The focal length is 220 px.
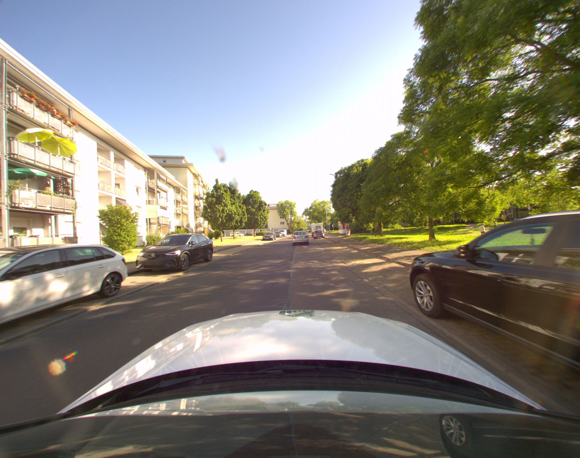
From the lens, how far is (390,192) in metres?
14.8

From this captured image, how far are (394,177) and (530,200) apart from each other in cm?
665

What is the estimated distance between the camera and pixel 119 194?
84.3ft

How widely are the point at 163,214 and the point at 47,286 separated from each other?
34831mm

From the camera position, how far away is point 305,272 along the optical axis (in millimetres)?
7974

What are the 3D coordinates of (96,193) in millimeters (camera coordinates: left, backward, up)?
(19806, -21780, 3425)

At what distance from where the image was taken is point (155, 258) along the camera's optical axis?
876 cm

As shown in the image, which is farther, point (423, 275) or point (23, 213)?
point (23, 213)

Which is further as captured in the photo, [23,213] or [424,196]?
[23,213]

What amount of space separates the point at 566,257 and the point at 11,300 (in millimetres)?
7660

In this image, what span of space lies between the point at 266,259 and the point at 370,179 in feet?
35.9

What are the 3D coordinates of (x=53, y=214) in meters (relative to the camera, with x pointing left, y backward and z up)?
(16.71, -15.07, 0.93)

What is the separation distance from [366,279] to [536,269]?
4.72 m

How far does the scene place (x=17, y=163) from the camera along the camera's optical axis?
1279 centimetres

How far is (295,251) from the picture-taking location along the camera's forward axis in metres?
15.7

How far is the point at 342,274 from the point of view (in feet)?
24.1

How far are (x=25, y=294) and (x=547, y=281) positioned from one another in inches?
295

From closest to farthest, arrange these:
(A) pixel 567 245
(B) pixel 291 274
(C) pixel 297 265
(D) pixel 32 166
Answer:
1. (A) pixel 567 245
2. (B) pixel 291 274
3. (C) pixel 297 265
4. (D) pixel 32 166

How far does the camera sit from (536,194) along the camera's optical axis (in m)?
10.5

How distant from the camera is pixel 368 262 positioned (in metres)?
9.70

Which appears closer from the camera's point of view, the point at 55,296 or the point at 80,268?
the point at 55,296

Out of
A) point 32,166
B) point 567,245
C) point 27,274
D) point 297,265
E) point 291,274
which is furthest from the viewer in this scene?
point 32,166

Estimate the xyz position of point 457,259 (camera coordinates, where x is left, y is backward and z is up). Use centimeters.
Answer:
(-230, -306, -44)
